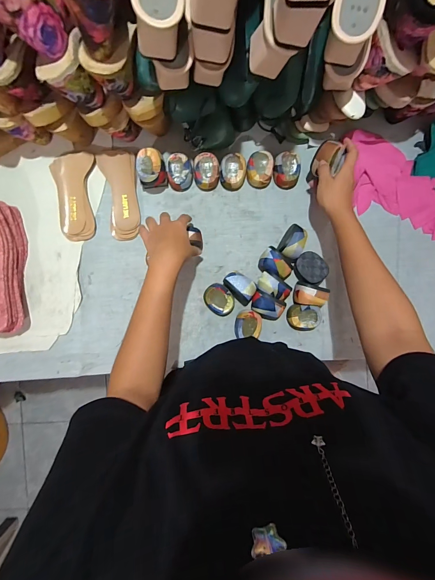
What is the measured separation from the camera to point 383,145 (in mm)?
554

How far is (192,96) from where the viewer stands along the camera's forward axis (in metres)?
0.453

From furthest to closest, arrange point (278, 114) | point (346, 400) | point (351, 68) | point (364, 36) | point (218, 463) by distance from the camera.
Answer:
point (278, 114), point (351, 68), point (364, 36), point (346, 400), point (218, 463)

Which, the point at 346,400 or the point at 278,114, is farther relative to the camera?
the point at 278,114

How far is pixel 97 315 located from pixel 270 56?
51.0 cm

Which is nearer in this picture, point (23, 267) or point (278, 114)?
point (278, 114)

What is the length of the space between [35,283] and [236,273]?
40.0 centimetres

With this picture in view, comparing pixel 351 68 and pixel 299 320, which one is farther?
pixel 299 320

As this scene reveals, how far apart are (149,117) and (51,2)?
16.3cm

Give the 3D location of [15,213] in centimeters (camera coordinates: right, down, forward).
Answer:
(-39.6, -15.1, 56.3)

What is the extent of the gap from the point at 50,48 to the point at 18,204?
1.016ft

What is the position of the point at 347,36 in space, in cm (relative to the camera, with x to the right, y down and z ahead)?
(15.5, -30.3, 34.3)

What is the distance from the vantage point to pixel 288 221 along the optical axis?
573 millimetres

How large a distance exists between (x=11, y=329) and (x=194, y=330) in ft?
1.094

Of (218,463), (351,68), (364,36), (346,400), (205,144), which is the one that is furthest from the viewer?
(205,144)

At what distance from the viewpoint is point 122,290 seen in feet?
1.875

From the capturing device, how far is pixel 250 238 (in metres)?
0.573

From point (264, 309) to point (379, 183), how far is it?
33.6cm

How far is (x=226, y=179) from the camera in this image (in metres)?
0.545

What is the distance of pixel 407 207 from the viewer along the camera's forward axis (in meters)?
0.558

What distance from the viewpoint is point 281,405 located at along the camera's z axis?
25.0 cm

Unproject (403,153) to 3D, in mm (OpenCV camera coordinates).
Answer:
(364, -267, 562)

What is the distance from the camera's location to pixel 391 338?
0.354m
